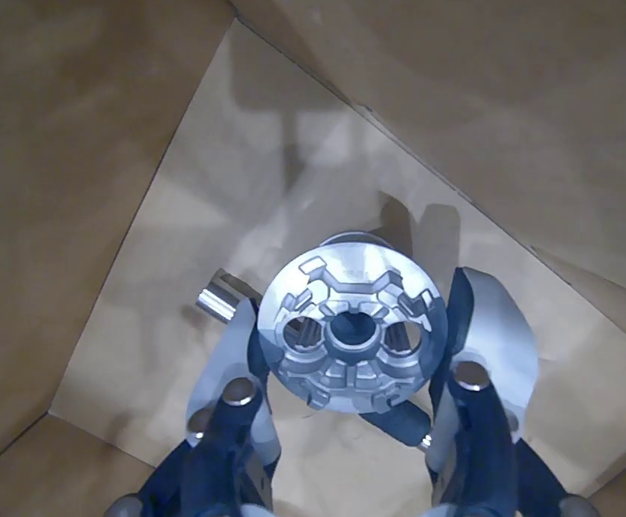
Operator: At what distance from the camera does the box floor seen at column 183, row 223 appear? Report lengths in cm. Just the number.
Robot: 16.9
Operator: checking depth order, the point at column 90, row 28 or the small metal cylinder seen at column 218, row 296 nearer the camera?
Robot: point at column 90, row 28
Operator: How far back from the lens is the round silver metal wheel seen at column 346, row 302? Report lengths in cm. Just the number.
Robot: 10.2
